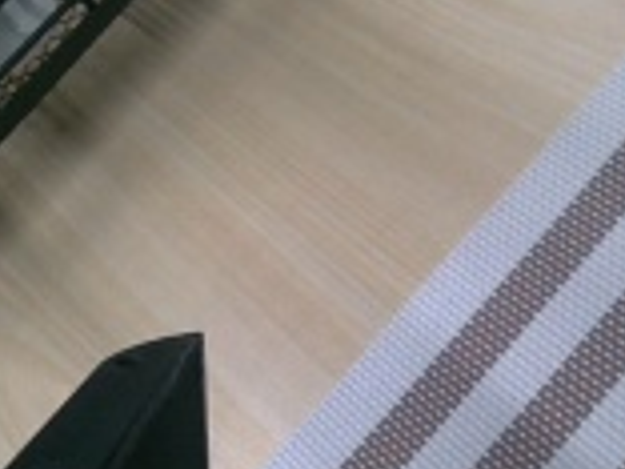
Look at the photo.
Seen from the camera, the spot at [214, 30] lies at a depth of 10 inches.
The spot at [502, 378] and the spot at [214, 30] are 5 inches apart.
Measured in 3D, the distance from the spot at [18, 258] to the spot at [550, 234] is 6 inches.
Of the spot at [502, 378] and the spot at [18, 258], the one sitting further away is the spot at [18, 258].
